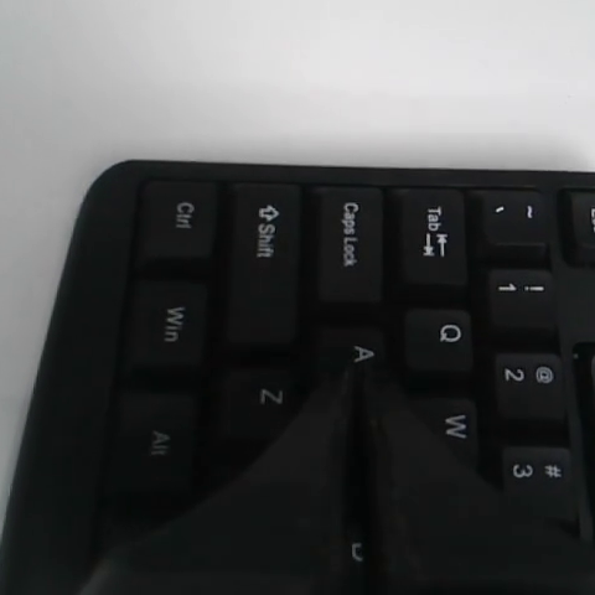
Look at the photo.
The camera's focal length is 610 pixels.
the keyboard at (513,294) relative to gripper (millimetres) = right: 35; up: 22; forward: 23
